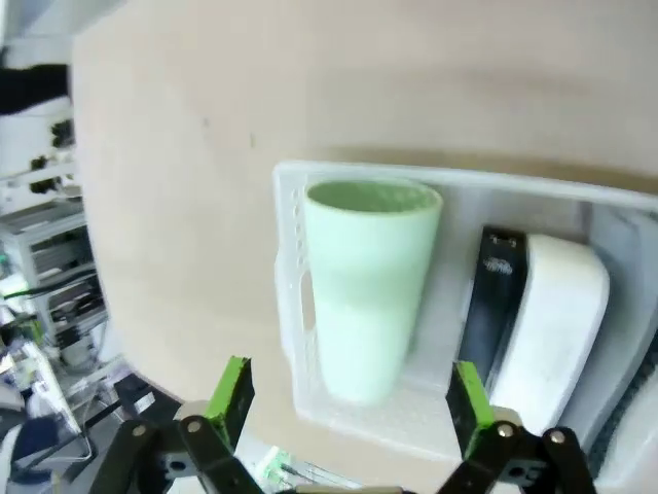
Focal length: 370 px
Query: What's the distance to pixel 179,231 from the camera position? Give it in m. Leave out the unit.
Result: 0.409
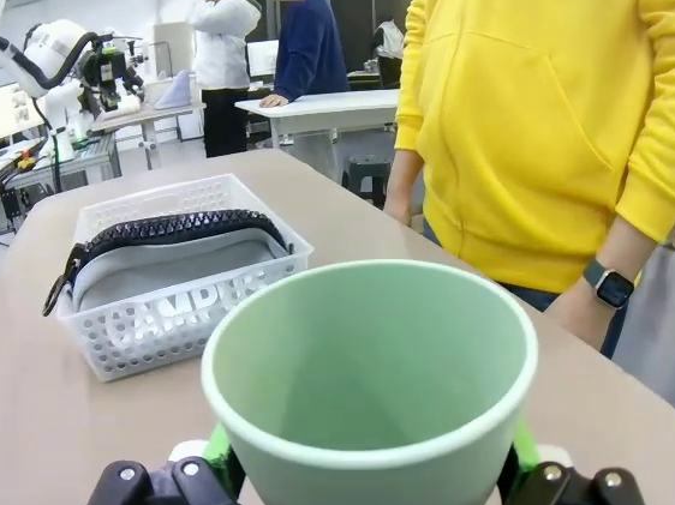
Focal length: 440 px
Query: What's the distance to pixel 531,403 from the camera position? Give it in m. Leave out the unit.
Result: 0.282
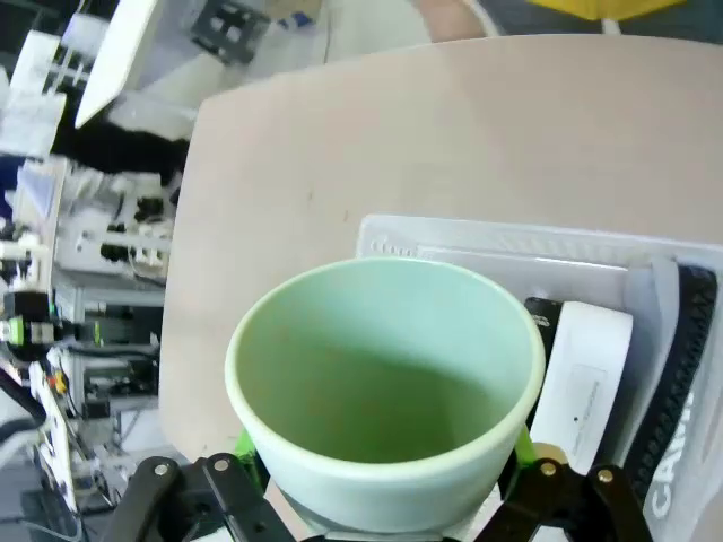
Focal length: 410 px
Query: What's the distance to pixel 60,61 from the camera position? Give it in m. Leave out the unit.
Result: 2.630
